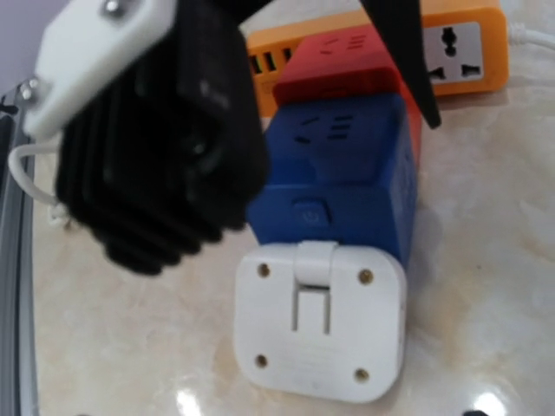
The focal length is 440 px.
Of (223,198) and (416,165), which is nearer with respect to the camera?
(223,198)

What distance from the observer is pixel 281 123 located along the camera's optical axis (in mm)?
189

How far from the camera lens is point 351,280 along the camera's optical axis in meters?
0.155

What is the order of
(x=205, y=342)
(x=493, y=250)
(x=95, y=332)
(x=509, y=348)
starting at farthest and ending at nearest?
(x=95, y=332) → (x=205, y=342) → (x=493, y=250) → (x=509, y=348)

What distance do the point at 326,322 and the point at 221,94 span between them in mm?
115

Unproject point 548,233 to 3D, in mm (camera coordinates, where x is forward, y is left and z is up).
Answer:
(175, -121, -11)

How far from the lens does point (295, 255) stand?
166 mm

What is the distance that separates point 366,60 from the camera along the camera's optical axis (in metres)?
0.187

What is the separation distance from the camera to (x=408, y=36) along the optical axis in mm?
128

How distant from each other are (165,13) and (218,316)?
17.0 centimetres

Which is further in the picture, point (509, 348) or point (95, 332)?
point (95, 332)

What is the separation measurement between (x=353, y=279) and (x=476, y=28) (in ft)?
0.496

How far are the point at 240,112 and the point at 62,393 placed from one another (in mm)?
213

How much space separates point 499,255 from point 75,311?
23.1 centimetres

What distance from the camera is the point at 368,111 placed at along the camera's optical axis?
175 millimetres

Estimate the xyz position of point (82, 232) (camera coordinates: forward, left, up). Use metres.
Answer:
(0.295, 0.133, -0.017)

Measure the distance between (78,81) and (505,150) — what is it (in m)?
0.210

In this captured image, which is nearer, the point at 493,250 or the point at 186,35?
the point at 186,35

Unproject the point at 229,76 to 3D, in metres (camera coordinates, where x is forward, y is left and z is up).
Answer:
(0.070, 0.007, 0.021)

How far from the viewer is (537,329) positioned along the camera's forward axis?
153 mm

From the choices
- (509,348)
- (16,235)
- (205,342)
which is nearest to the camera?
(509,348)

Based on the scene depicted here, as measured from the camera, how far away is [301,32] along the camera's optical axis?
0.805 feet

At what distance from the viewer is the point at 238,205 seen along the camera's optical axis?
0.225ft
